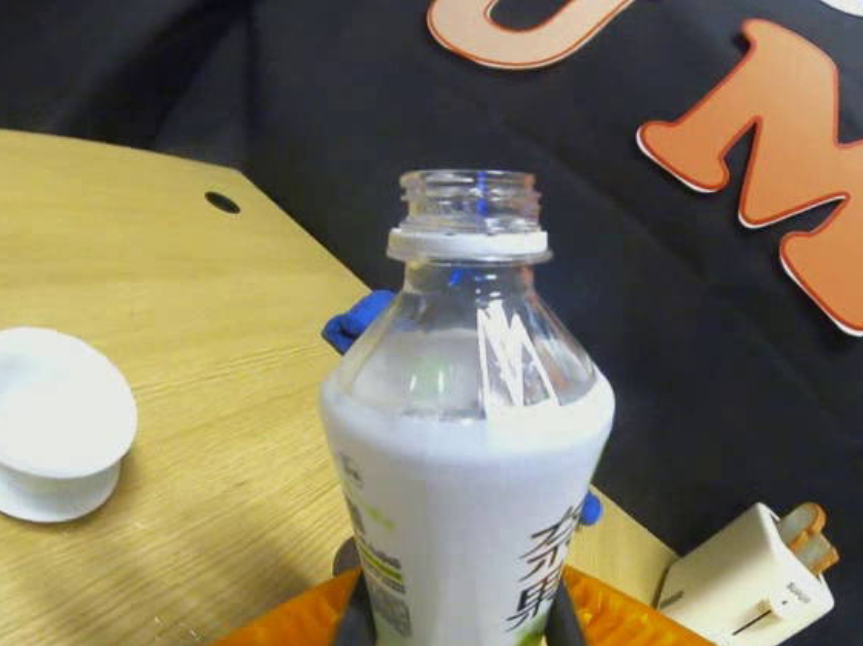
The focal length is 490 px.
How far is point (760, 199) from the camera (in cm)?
41.3
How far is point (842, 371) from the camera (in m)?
0.408
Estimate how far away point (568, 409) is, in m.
0.075
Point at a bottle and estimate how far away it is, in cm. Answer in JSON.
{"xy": [468, 400], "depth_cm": 7.2}
